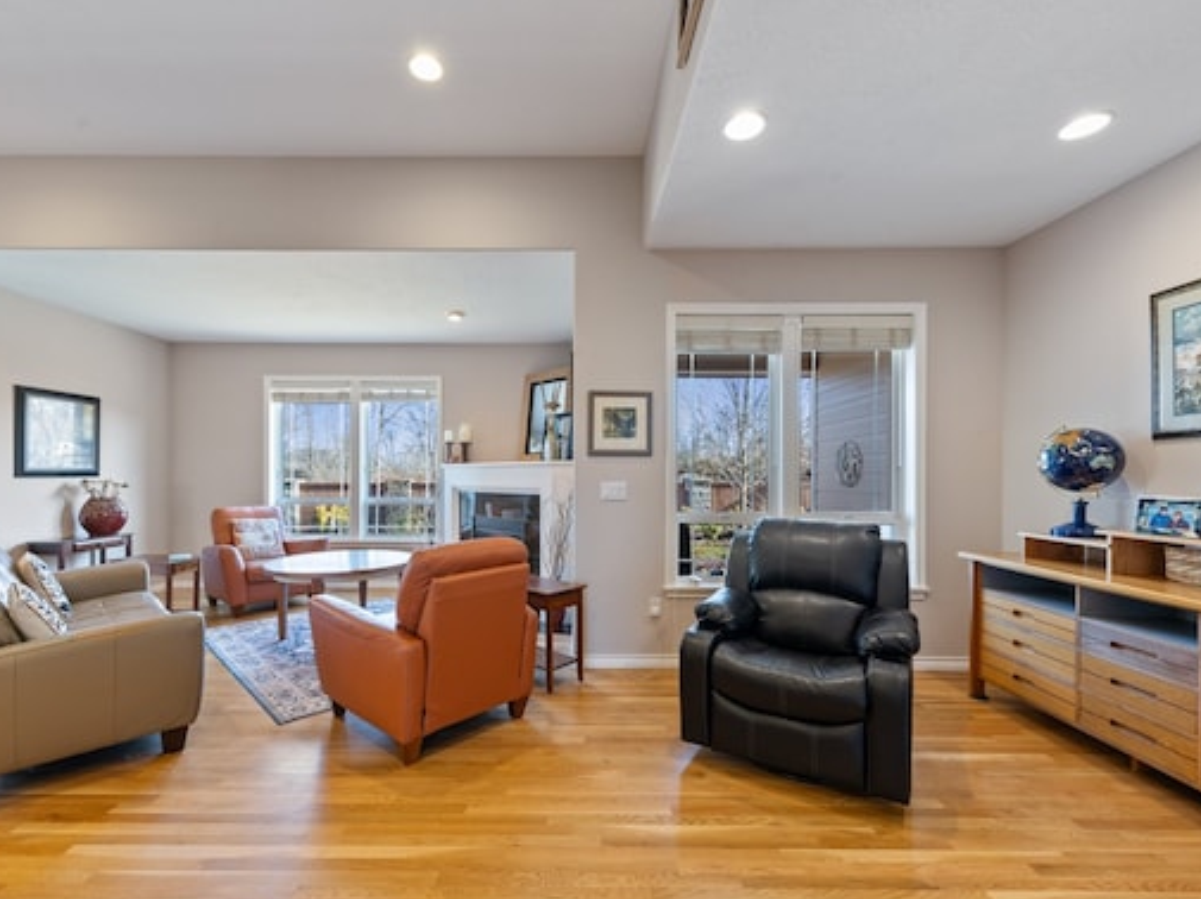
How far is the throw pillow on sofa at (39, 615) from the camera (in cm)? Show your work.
Edge pixels: (12, 582), (51, 638)
Actual size ≈ 26.7 cm
Size in pixels = √((51 - 12)² + (638 - 582)²) = 68 px
Focal length ≈ 590 px
Distance from the camera = focal length × actual size / size in pixels = 590 × 26.7 / 68 = 231.7 cm
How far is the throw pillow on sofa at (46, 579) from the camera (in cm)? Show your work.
Edge pixels: (15, 560), (71, 610)
Actual size ≈ 37.9 cm
Size in pixels = √((71 - 15)² + (610 - 560)²) = 75 px
Distance from the camera = focal length × actual size / size in pixels = 590 × 37.9 / 75 = 298.1 cm
